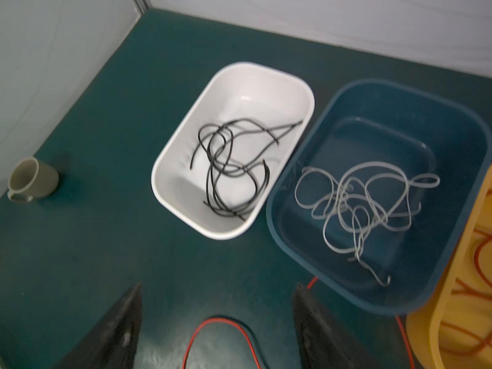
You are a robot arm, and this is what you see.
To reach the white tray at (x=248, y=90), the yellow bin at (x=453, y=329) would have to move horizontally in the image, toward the left.
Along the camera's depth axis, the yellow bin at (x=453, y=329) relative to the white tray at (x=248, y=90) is closer.
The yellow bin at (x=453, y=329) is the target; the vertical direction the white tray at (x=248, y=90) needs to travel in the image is down.
